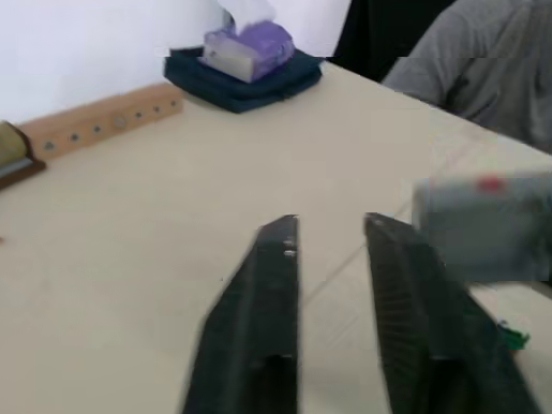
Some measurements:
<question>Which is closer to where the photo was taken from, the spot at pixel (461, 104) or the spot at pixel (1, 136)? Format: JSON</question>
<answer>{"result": "spot at pixel (1, 136)"}</answer>
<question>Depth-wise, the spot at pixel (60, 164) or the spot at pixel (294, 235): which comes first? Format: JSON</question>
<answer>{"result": "spot at pixel (294, 235)"}</answer>
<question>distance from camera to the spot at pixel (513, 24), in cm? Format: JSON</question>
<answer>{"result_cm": 78.3}</answer>
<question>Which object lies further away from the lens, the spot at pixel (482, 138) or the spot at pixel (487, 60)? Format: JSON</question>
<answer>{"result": "spot at pixel (487, 60)"}</answer>
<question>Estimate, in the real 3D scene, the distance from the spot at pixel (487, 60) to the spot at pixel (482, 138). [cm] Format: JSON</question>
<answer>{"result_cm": 22.2}</answer>
